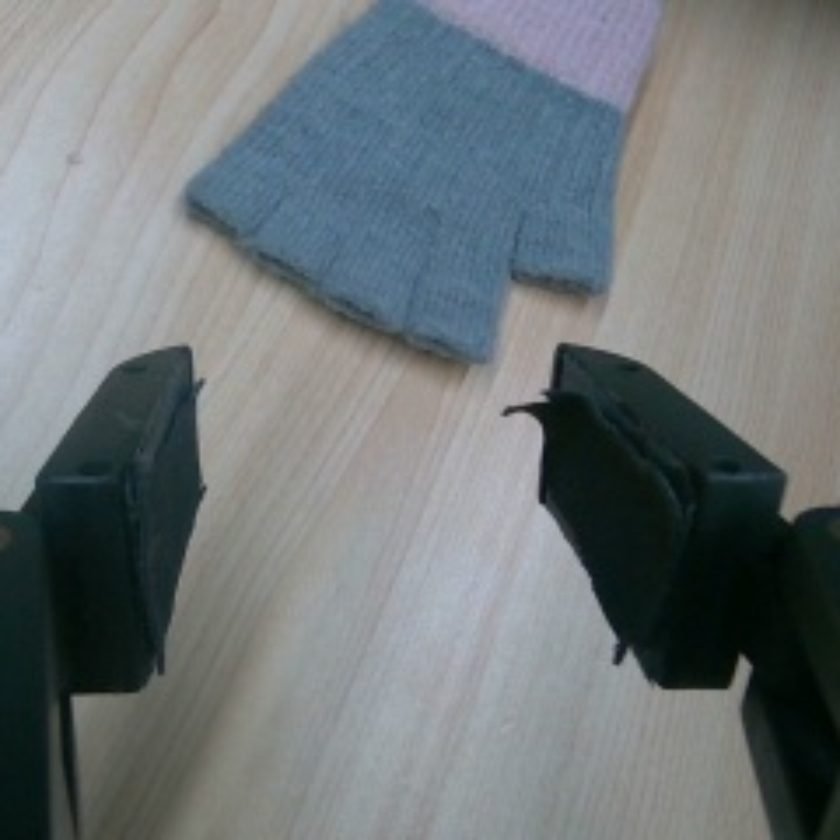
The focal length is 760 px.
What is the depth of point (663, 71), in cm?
26.3
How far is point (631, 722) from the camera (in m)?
0.18
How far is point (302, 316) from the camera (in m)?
0.20
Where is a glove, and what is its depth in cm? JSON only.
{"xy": [411, 183], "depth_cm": 22.2}
